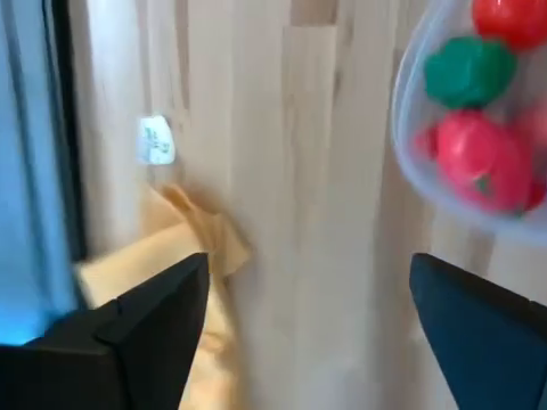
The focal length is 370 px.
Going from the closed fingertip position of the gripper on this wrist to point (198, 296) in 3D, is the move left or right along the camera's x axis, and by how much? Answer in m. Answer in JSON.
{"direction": "left", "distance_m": 0.033}

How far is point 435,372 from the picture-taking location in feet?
1.006

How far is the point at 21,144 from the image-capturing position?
432 millimetres

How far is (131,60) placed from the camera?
0.353m

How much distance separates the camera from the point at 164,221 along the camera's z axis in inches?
14.94

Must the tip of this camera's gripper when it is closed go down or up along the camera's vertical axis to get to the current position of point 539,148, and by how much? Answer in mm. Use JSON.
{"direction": "up", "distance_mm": 54}

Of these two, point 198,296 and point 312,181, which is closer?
point 198,296

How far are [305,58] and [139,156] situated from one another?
0.192m

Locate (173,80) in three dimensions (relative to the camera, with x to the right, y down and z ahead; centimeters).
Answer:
(-9.1, -11.4, 34.0)

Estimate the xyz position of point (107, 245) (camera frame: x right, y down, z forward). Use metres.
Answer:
(-0.186, 0.046, 0.419)

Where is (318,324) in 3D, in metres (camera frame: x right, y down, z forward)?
(0.042, 0.110, 0.340)

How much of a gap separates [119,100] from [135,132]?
3.5cm

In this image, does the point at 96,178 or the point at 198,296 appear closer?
the point at 198,296

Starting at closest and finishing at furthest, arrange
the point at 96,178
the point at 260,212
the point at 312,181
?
the point at 312,181
the point at 260,212
the point at 96,178

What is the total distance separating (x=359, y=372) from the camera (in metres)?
0.335

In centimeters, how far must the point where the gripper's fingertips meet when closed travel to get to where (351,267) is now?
21.6

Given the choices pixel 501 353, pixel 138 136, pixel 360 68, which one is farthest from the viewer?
pixel 138 136

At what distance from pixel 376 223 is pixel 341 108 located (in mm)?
96

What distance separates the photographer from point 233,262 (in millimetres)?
343

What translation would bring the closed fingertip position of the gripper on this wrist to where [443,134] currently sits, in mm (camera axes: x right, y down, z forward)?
(92, -63, 116)

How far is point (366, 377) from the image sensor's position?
333 millimetres

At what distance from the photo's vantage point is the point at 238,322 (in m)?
0.374

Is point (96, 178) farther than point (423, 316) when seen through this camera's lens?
Yes

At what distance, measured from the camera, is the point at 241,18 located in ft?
0.995

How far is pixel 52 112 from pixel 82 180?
7.9 cm

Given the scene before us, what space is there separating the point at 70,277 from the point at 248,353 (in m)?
0.244

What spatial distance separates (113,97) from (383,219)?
0.932ft
